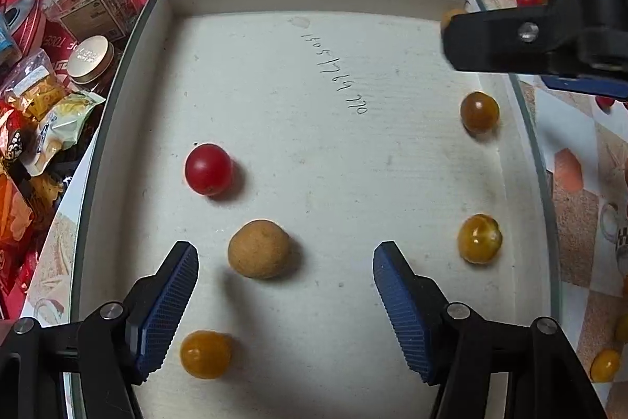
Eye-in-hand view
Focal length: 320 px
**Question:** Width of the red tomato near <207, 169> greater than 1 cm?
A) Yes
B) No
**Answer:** A)

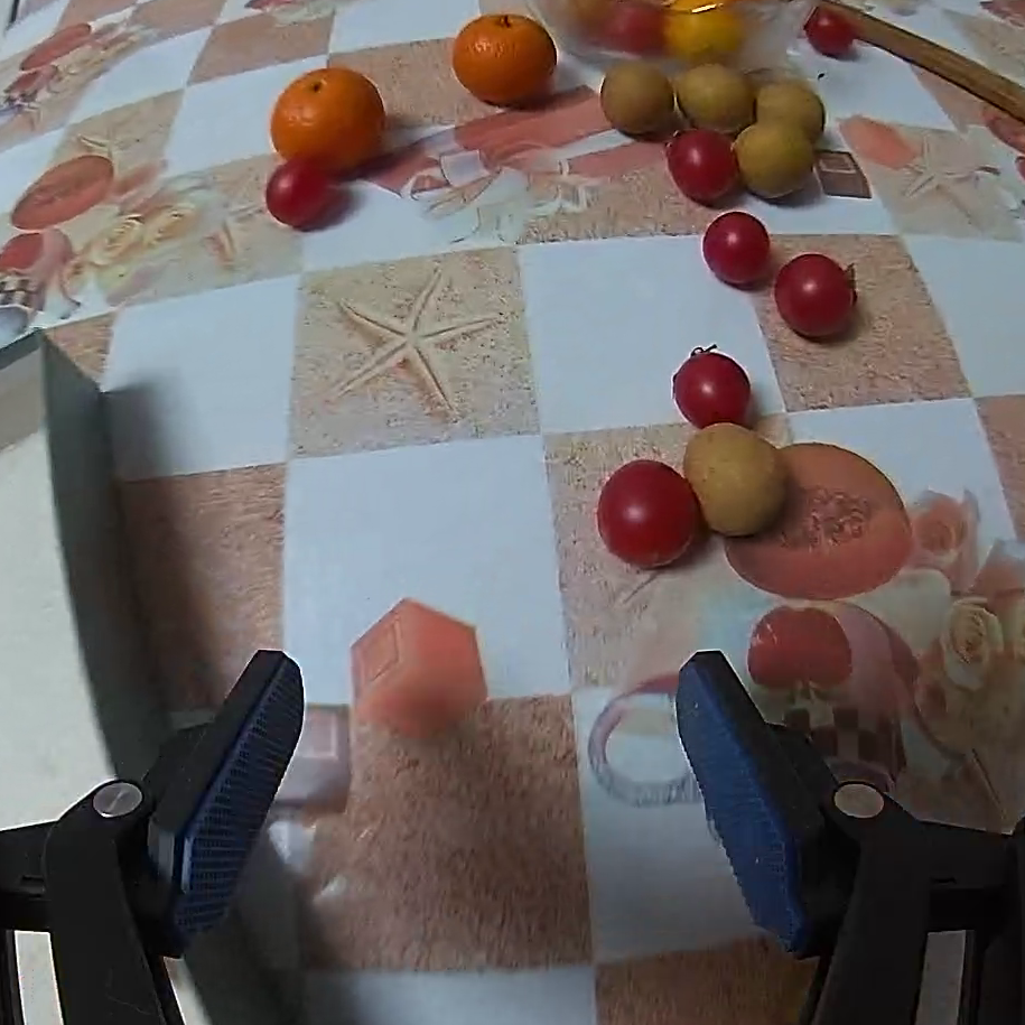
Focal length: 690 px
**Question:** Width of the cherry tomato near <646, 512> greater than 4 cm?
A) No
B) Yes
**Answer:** A)

